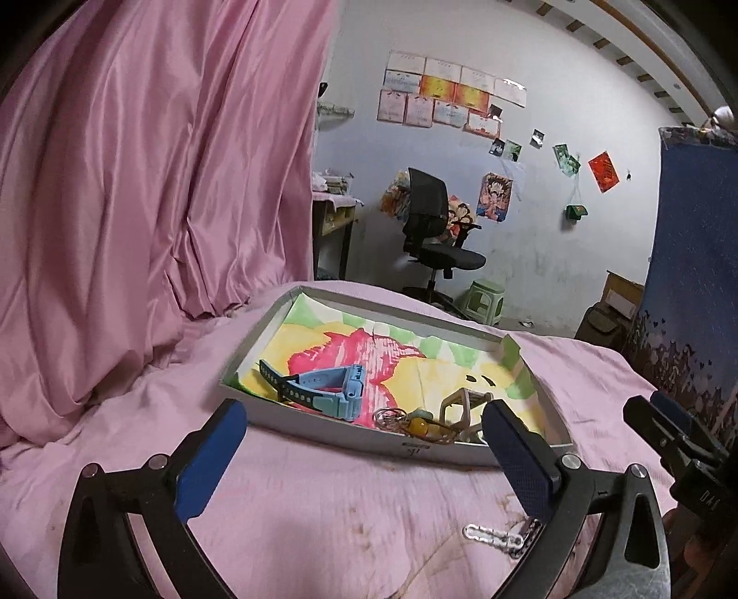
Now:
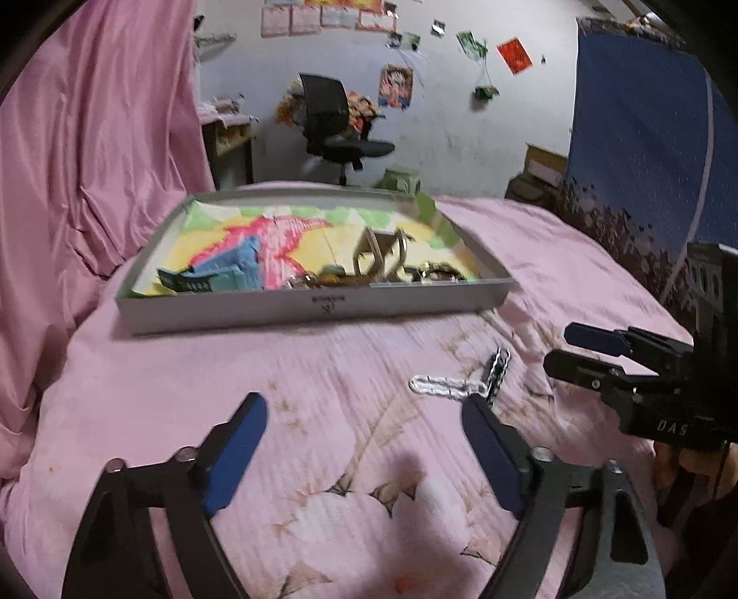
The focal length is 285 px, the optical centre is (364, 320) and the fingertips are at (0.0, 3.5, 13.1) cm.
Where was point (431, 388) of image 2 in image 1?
[478, 536]
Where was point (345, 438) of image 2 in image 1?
[403, 566]
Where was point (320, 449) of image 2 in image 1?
[382, 570]
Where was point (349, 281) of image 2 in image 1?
[438, 437]
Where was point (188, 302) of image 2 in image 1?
[290, 414]
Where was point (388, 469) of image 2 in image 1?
[429, 594]
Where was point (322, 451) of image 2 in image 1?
[383, 573]
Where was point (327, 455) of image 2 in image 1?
[386, 576]
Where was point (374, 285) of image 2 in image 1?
[457, 442]
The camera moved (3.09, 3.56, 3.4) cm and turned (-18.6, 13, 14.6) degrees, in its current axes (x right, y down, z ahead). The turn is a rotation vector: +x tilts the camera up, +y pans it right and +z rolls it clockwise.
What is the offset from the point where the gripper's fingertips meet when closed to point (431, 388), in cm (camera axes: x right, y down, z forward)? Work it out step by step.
Match in image 1: (478, 536)
Lens distortion: too large to triangulate
Depth ≈ 17.3 cm
Right of the camera ≈ 4.2 cm
Down from the camera ≈ 4.3 cm
From the fingertips = (right, down, depth) - fingertips = (4.2, 4.3, 17.3) - (0.0, 3.5, 13.1) = (4.2, 0.8, 4.2) cm
If I closed now, would that point be between the fingertips? no
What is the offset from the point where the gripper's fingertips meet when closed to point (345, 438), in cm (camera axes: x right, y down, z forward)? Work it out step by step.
Match in image 1: (403, 566)
Lens distortion: too large to triangulate
Depth ≈ 13.4 cm
Right of the camera ≈ -0.9 cm
Down from the camera ≈ 5.9 cm
From the fingertips = (right, down, depth) - fingertips = (-0.9, 5.9, 13.4) - (0.0, 3.5, 13.1) = (-0.9, 2.4, 0.3) cm
If I closed now, would that point be between the fingertips? no
